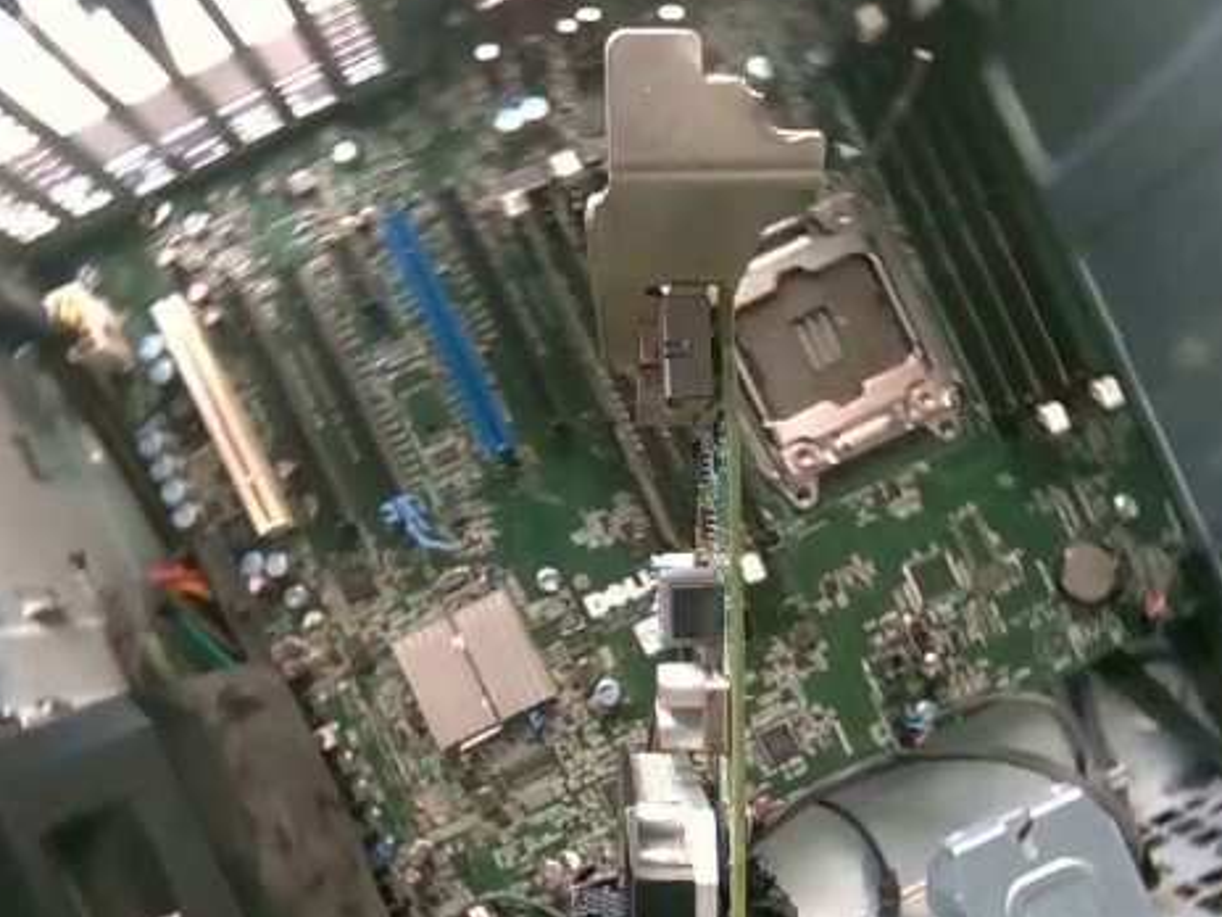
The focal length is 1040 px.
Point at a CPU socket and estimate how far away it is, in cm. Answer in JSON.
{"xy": [844, 351], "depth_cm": 36.0}
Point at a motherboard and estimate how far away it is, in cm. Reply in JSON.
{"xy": [427, 504], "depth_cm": 36.2}
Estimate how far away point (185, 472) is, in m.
0.36
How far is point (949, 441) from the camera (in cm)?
36.4
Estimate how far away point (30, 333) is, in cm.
31.6
